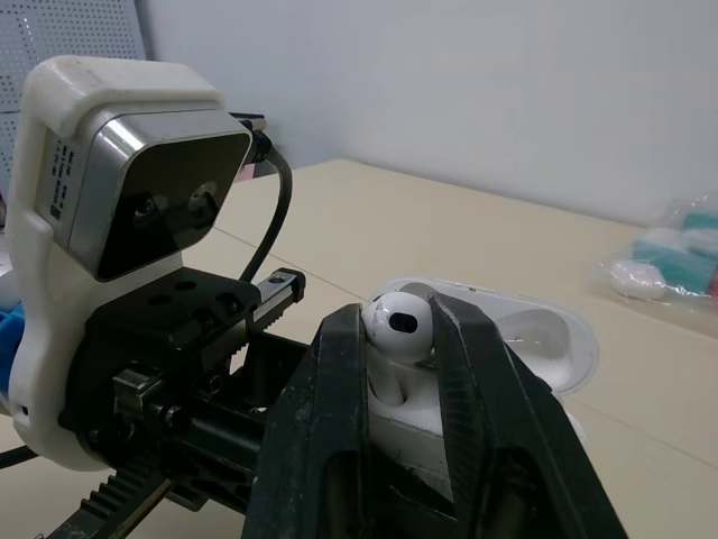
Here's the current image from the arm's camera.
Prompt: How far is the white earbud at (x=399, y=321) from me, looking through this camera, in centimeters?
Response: 9.3 cm

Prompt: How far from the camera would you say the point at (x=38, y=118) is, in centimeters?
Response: 8.6 cm

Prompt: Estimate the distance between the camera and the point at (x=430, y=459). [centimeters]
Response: 8.6 cm

